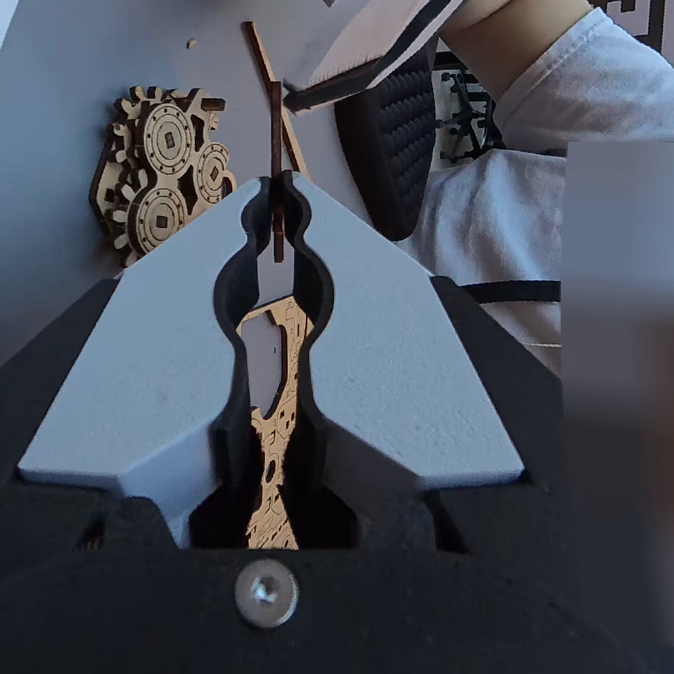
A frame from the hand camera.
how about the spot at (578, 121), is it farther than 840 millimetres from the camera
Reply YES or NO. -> NO.
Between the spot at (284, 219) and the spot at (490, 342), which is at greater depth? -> The spot at (284, 219).
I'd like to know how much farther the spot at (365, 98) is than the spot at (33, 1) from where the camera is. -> 159 millimetres.
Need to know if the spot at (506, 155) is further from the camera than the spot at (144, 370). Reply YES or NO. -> YES.
